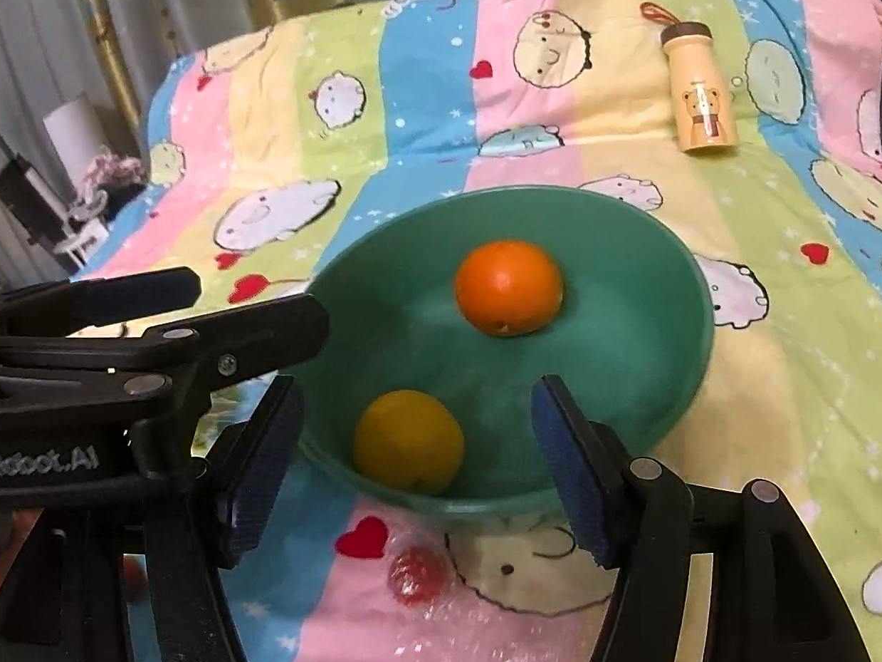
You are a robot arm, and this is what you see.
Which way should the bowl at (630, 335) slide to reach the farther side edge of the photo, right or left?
Left
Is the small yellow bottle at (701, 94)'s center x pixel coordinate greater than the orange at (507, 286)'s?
Yes
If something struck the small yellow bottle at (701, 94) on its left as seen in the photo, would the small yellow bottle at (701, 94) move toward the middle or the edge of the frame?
The edge
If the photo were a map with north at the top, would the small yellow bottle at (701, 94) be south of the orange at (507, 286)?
No
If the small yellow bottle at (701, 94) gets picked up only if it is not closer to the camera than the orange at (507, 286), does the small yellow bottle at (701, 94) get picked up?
Yes
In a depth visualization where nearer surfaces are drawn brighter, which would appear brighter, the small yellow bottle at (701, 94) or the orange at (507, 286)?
The orange
